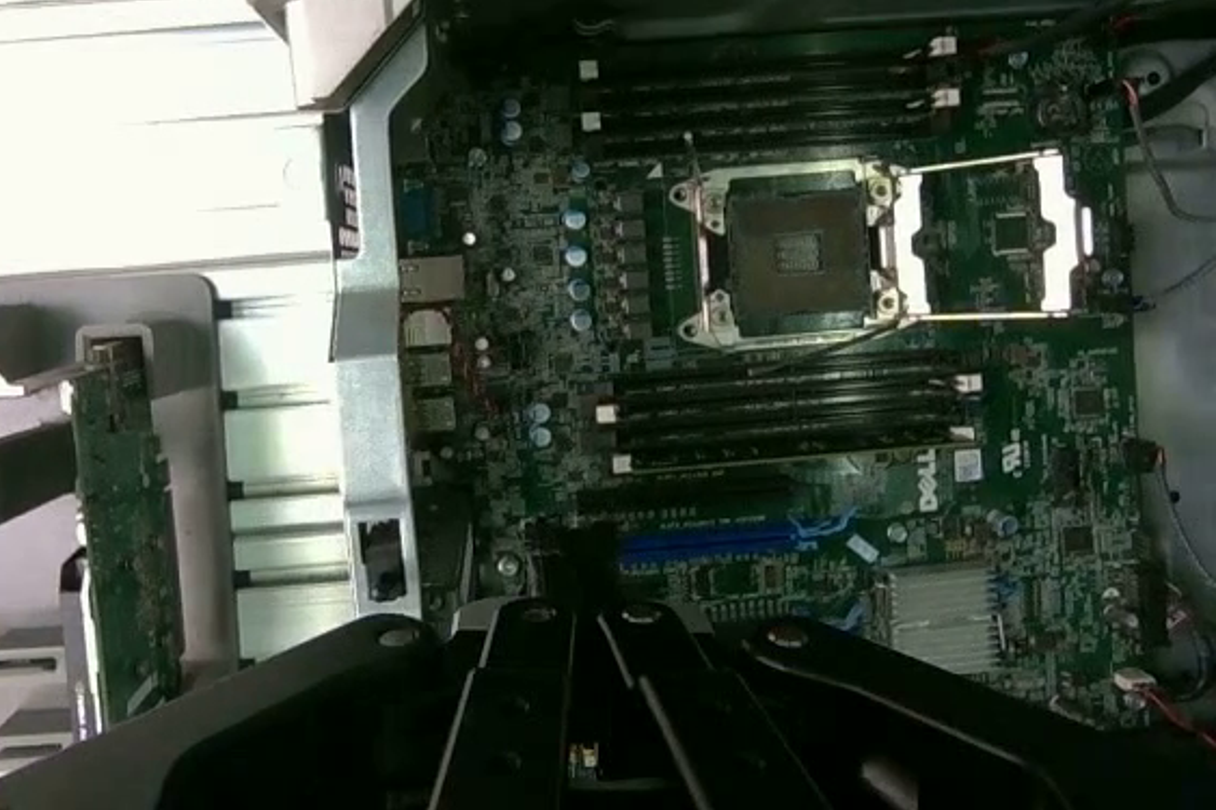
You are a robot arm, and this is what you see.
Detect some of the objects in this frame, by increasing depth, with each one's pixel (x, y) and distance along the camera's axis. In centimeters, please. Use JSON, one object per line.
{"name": "green circuit board", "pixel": [134, 603], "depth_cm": 31.3}
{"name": "silver heat sink", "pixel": [942, 616], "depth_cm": 35.4}
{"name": "green circuit board", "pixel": [962, 495], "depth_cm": 35.8}

